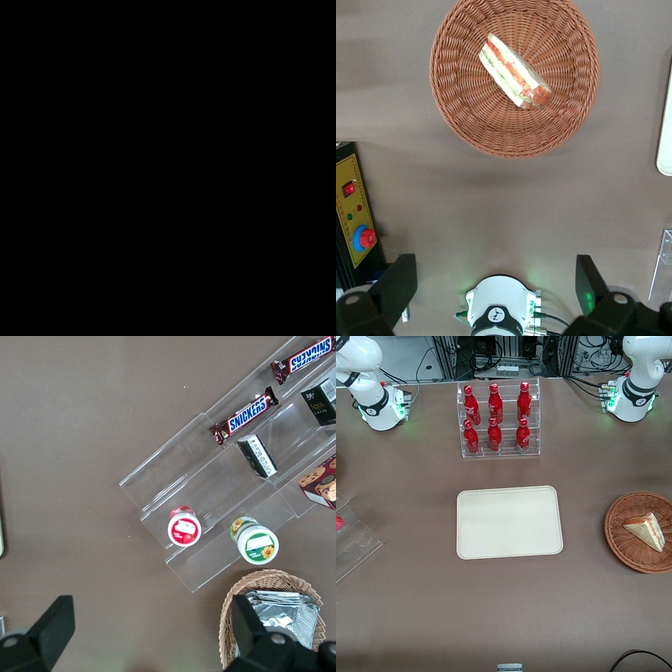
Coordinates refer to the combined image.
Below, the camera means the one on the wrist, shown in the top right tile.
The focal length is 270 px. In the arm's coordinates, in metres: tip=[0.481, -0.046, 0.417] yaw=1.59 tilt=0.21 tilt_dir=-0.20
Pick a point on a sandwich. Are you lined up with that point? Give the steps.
Sandwich: at (514, 71)
Spot straight below the gripper: (520, 124)
Gap right in the picture ≈ -0.006 m
Gap up in the picture ≈ 0.101 m
Picture right, in the arm's axes = (cos(yaw), sin(yaw)) = (cos(1.59), sin(1.59)) = (-0.019, 1.000)
Picture up, in the arm's axes = (-sin(yaw), cos(yaw)) = (-1.000, -0.019)
Move = gap right * picture right + gap up * picture up = -0.006 * (-0.019, 1.000) + 0.101 * (-1.000, -0.019) = (-0.101, -0.008) m
Target = tip + move = (0.481, -0.046) + (-0.101, -0.008) = (0.380, -0.054) m
Distance to move = sqrt((-0.101)^2 + (-0.008)^2) = 0.101 m
Lined up (within 0.02 m)? 0.101 >= 0.02, so no
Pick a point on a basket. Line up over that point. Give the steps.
Basket: at (460, 112)
Spot straight below the gripper: (520, 124)
Gap right in the picture ≈ -0.113 m
Gap up in the picture ≈ 0.027 m
Picture right, in the arm's axes = (cos(yaw), sin(yaw)) = (cos(1.59), sin(1.59)) = (-0.019, 1.000)
Picture up, in the arm's axes = (-sin(yaw), cos(yaw)) = (-1.000, -0.019)
Move = gap right * picture right + gap up * picture up = -0.113 * (-0.019, 1.000) + 0.027 * (-1.000, -0.019) = (-0.025, -0.114) m
Target = tip + move = (0.481, -0.046) + (-0.025, -0.114) = (0.456, -0.160) m
Distance to move = sqrt((-0.025)^2 + (-0.114)^2) = 0.117 m
Lined up before moving (within 0.02 m)? 0.117 >= 0.02, so no
